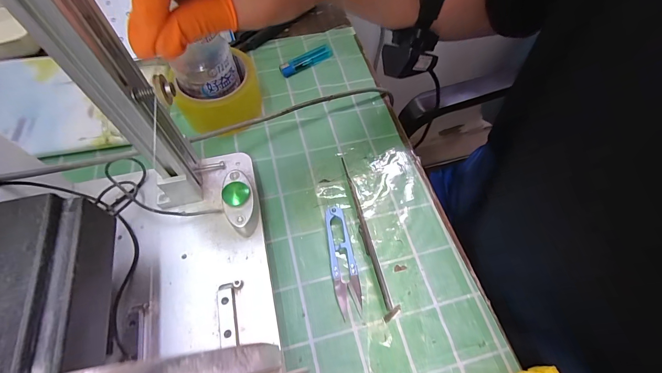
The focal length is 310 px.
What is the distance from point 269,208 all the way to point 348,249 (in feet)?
0.303

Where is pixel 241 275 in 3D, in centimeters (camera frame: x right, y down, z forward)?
(-7.8, 7.7, 26.6)

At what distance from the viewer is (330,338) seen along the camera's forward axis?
263 mm

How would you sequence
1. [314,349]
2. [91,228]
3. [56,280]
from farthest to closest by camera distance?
[314,349] → [91,228] → [56,280]

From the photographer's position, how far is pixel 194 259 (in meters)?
0.273

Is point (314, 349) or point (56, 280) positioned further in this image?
point (314, 349)

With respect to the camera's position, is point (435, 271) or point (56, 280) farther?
point (435, 271)

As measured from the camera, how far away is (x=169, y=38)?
0.177 m

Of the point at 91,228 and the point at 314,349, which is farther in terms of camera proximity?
the point at 314,349

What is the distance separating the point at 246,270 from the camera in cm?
26.8

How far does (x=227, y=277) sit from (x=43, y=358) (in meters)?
0.124

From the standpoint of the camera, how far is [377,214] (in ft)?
1.052

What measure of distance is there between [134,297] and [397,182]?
270 mm

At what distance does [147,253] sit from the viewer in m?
0.274

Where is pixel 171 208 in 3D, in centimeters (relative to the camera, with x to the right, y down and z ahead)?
(-15.3, 2.1, 29.3)

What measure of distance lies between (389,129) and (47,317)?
0.337 m

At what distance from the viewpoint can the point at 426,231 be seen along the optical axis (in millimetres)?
313

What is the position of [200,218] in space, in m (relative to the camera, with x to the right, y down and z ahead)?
(-0.123, 0.031, 0.289)

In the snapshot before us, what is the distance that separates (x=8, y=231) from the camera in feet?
0.566

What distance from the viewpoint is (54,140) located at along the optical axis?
34.0 cm

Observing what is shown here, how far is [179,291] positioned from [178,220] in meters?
0.066

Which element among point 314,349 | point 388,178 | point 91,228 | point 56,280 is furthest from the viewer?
point 388,178

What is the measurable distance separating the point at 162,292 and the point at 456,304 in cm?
25.7
